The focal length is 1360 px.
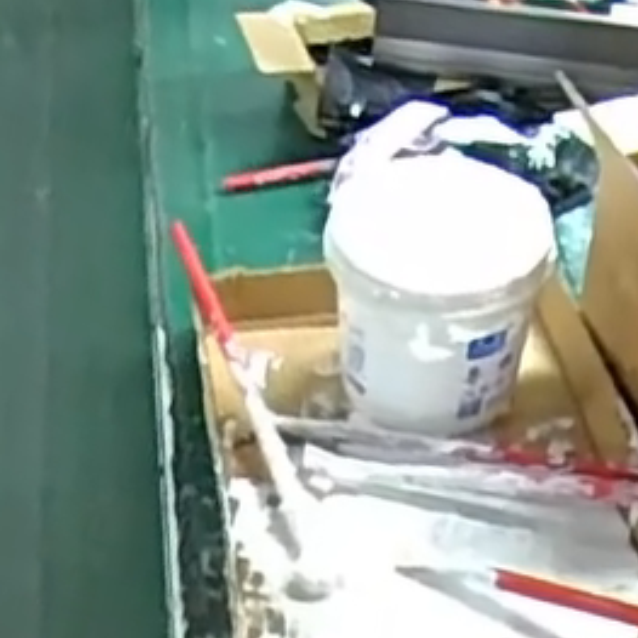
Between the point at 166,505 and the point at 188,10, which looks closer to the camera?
the point at 166,505

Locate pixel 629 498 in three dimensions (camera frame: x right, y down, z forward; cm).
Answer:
(16.8, 9.7, 72.7)

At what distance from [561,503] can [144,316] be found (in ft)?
1.078

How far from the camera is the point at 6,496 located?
2.567 feet

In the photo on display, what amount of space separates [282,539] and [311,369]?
139mm

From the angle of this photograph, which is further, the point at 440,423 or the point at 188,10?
the point at 188,10

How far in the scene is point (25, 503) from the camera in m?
0.767

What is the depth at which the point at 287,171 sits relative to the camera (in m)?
1.006

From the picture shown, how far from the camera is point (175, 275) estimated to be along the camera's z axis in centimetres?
91.2

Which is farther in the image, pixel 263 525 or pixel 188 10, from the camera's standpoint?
pixel 188 10

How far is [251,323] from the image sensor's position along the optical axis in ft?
2.891

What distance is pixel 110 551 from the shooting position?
0.761 m

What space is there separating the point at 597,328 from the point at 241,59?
1.397 feet

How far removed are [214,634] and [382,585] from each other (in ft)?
0.293

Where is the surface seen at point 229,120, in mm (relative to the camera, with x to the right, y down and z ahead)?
(-69, -156, 1086)

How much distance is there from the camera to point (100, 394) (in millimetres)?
853

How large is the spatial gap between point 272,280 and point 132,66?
380 mm

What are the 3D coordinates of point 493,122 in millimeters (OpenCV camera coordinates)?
(123, -139, 962)

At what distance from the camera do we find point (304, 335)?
87.6cm

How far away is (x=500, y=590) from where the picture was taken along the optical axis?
703 millimetres

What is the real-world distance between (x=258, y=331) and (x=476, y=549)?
228 millimetres
